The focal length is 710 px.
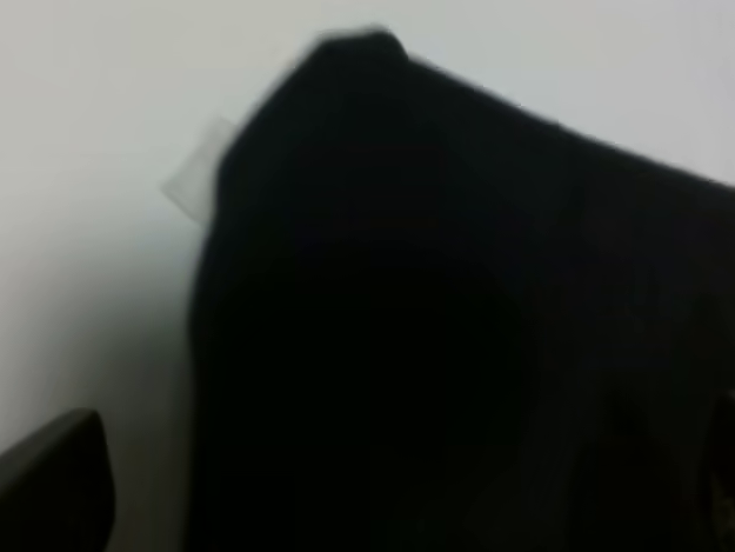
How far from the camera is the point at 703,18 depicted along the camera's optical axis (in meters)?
0.415

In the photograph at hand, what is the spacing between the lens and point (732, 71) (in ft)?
1.370

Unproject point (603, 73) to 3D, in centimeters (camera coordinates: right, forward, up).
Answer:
(10.3, 31.2, 8.8)

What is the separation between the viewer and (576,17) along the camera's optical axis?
31.3 centimetres

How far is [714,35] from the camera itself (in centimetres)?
41.6

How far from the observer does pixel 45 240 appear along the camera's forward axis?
0.455 ft

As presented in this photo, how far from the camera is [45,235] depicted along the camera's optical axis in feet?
0.455

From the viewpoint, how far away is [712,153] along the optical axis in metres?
0.360

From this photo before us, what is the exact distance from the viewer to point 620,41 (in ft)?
1.092

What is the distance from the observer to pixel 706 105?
375mm
